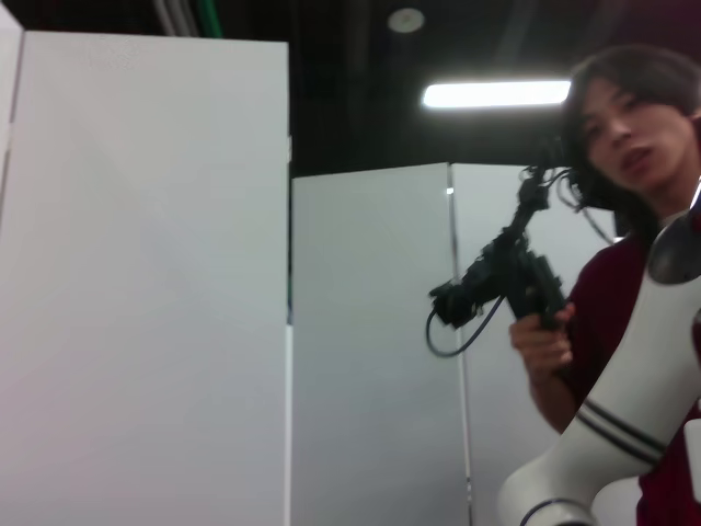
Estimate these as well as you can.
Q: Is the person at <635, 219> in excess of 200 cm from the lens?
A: no
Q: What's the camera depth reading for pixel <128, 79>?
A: about 101.4 cm
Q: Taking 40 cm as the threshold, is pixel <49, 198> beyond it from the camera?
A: yes
